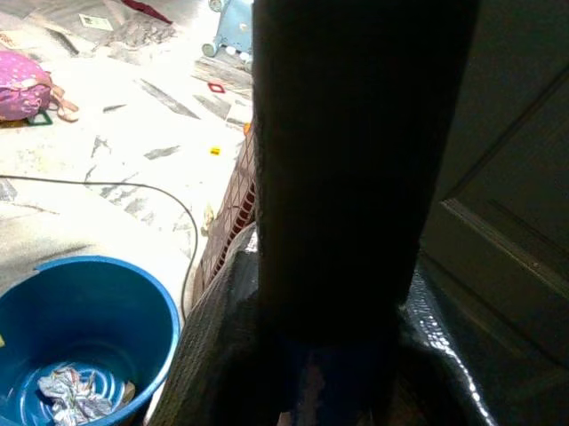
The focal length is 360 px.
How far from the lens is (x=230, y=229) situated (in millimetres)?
633

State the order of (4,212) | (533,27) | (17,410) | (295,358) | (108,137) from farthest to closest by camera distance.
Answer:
(108,137)
(4,212)
(17,410)
(533,27)
(295,358)

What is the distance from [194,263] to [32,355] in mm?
416

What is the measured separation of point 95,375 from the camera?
0.71 meters

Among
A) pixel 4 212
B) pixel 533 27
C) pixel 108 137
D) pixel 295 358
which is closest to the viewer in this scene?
pixel 295 358

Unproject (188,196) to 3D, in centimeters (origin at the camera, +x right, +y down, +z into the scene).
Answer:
(-30.8, -4.0, 115.5)

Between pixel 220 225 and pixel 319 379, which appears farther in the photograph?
pixel 220 225

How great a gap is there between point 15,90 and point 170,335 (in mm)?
926

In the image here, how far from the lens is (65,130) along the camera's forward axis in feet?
3.81

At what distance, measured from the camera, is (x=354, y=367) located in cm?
6.1

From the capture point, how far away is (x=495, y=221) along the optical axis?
1.450ft

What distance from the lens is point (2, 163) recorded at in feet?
3.23

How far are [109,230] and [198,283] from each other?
1.007ft

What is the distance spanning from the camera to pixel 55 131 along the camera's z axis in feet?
3.73

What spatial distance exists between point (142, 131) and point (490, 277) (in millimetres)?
1192

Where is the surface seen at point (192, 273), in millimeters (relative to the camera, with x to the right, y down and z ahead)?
(-248, 174, 966)

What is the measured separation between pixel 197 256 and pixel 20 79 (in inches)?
29.66

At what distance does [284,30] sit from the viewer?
0.05 m

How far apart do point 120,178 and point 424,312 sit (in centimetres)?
117.2

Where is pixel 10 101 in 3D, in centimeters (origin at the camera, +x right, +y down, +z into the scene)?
(-79.6, -31.2, 104.0)

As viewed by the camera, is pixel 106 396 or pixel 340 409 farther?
pixel 106 396

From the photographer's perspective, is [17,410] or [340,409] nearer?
[340,409]

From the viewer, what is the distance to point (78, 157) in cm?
110.1
